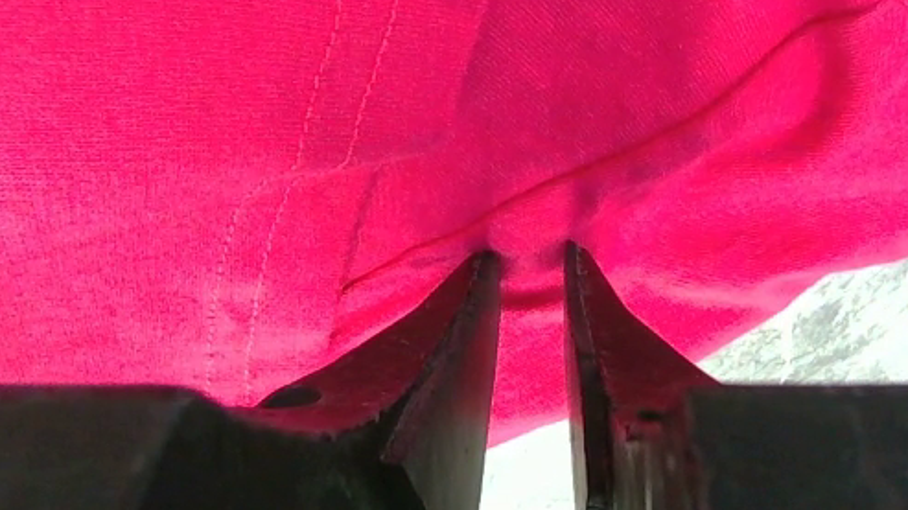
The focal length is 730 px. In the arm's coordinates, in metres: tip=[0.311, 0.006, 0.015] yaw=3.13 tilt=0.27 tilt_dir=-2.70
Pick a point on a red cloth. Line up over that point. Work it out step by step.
Red cloth: at (326, 17)
Where the gripper would land: (530, 264)
Gap right in the picture ≈ -0.027 m
Gap up in the picture ≈ 0.063 m
Picture right, in the arm's axes = (cos(yaw), sin(yaw)) = (cos(3.13), sin(3.13)) = (-1.000, 0.012)
Picture up, in the arm's axes = (-sin(yaw), cos(yaw)) = (-0.012, -1.000)
Move = gap right × picture right + gap up × picture up = -0.027 × (-1.000, 0.012) + 0.063 × (-0.012, -1.000) = (0.026, -0.063) m
New position = tip + move = (0.311, 0.006) + (0.026, -0.063) = (0.337, -0.057) m
Distance to move = √(0.026² + (-0.063)²) = 0.068 m
Lined up before moving (within 0.02 m)? 0.068 ≥ 0.02, so no
